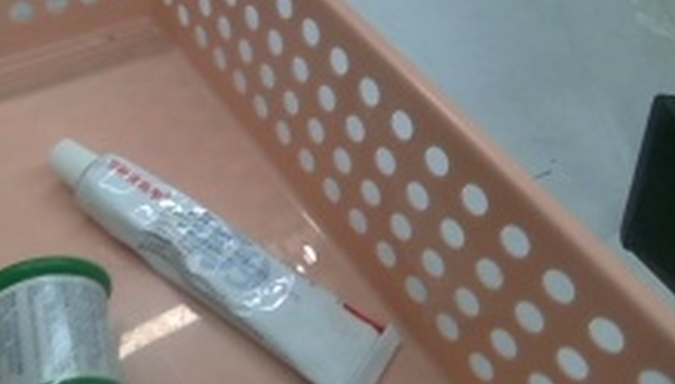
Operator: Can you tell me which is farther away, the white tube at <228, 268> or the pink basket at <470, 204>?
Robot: The farther one is the white tube.
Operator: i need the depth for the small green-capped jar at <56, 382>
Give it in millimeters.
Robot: Depth: 156 mm.
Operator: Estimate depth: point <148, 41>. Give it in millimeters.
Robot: About 286 mm from the camera.
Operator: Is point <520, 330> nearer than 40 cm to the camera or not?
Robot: Yes
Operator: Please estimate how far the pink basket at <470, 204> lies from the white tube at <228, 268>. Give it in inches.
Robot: roughly 3.2 in
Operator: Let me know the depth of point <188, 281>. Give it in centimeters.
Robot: About 21.3 cm from the camera.
